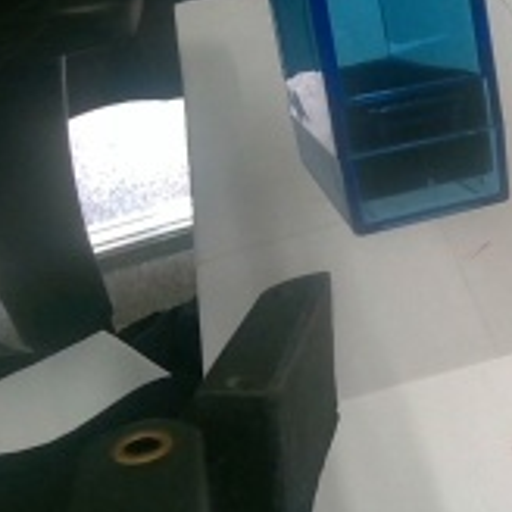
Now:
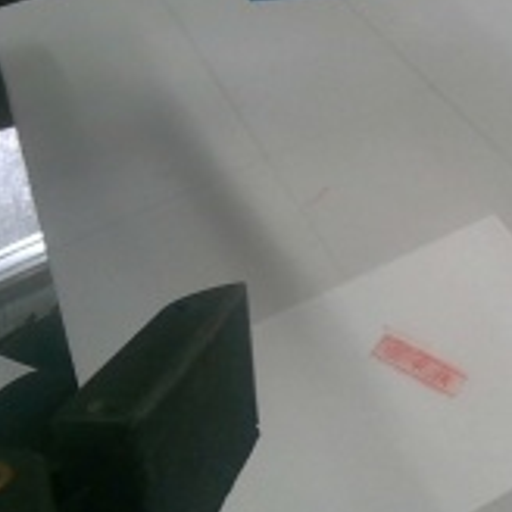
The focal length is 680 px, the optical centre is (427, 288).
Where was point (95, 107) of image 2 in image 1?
[263, 115]
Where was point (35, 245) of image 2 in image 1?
[179, 212]
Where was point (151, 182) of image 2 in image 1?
[307, 205]
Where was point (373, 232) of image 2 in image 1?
out of view
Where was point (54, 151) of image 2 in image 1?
[219, 156]
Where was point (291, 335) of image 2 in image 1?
[430, 406]
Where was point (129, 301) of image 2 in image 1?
hidden
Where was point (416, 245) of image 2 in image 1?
out of view
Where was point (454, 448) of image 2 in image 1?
out of view
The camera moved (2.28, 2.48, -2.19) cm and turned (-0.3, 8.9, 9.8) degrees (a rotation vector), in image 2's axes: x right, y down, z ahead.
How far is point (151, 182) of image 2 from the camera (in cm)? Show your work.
Same point in image 1: (307, 205)
Lens distortion: small
Corrected for the turn = (307, 205) rotated by (0.3, -8.9, -9.8) degrees = (181, 230)
Disparity in y = 230 - 182 = 48 px
Pixels from centre = 230 - 288 = -58 px
Depth = (focal length * move down - pixels from centre * move ahead) / disparity = (680 * 2.48 - (-58) * (-2.19)) / 48 = (1686.4 - 127.02) / 48 = 1559.38 / 48 = 32.5 cm
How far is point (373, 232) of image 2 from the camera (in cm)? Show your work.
Same point in image 1: out of view, so can't triangulate
Depth: about 28.6 cm
